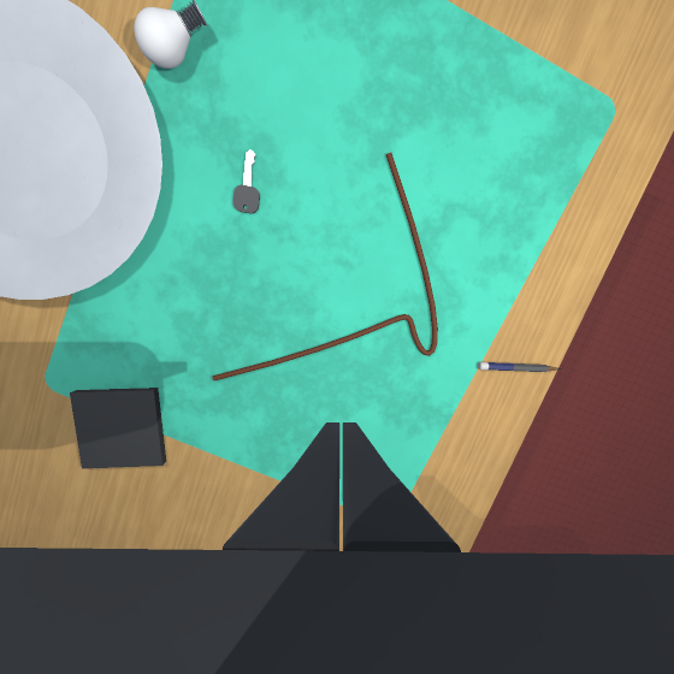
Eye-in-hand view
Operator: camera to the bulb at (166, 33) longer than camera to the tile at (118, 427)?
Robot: no
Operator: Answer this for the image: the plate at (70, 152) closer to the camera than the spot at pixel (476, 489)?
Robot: yes
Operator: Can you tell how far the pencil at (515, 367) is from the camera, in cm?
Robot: 33.1 centimetres
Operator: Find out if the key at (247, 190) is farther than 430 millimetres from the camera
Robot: no
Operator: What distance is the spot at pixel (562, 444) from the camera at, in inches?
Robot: 42.0 inches
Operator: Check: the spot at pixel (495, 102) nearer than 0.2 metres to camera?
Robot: no
